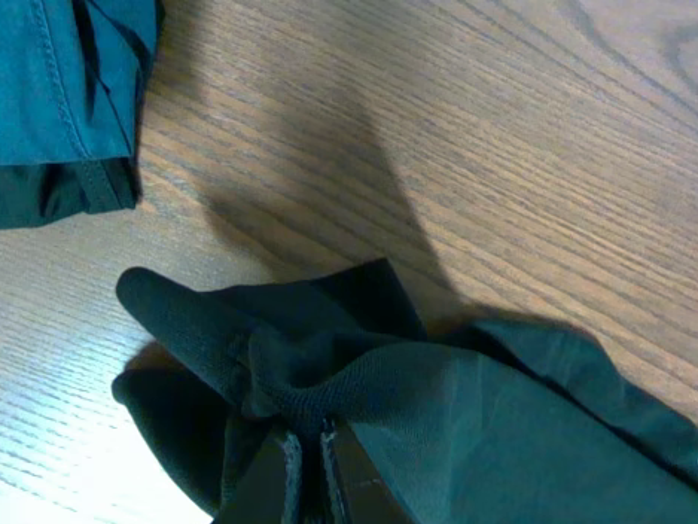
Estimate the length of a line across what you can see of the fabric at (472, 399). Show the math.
True span ≈ 36.8 cm
Opposite edges: (113, 387), (667, 407)
Apparent span = sqrt((667 - 113)^2 + (407 - 387)^2) = 554 px
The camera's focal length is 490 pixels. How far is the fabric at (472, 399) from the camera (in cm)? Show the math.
Distance from the camera = focal length * true span / apparent span = 490 * 36.8 / 554 = 32.5 cm
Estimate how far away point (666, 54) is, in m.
0.35
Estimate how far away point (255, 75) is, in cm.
30.0
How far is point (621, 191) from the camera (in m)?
0.34
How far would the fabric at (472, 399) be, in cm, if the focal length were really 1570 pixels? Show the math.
Distance from the camera = focal length * true span / apparent span = 1570 * 36.8 / 554 = 104.3 cm
